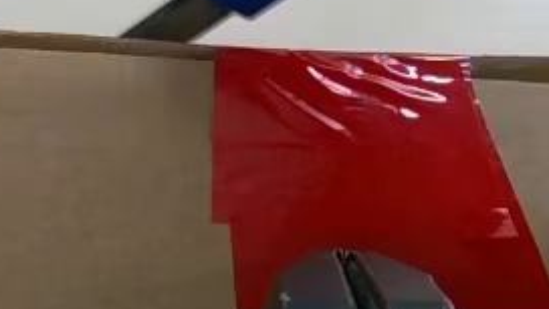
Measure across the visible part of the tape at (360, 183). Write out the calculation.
Actual span ≈ 4.5 cm
Edges: (213, 183), (511, 185)
Apparent span = √((511 - 213)² + (185 - 183)²) = 298 px
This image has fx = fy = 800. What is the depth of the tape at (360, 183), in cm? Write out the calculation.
Depth = focal length × actual span / apparent span = 800 × 4.5 / 298 = 12.1 cm
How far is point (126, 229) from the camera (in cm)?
11.0
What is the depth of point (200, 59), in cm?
13.7
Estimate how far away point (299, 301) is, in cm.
8.0
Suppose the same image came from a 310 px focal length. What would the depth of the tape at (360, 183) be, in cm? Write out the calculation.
Depth = focal length × actual span / apparent span = 310 × 4.5 / 298 = 4.7 cm
